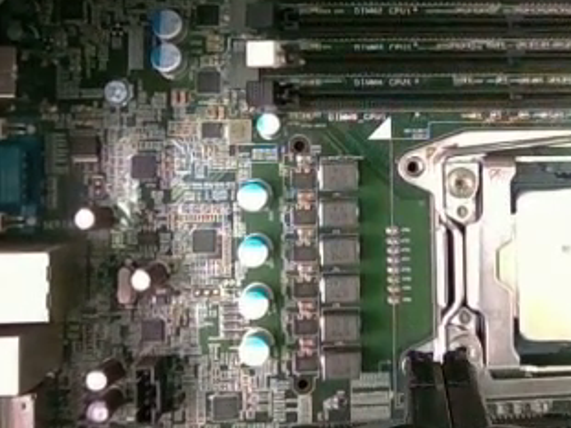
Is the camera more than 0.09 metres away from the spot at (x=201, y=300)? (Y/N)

Y

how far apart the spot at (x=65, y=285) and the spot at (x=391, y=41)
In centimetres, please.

about 11.0 centimetres

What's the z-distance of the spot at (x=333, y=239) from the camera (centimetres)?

about 20.3 centimetres

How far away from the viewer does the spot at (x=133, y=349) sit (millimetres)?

about 215 millimetres

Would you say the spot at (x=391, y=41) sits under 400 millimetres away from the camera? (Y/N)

Y

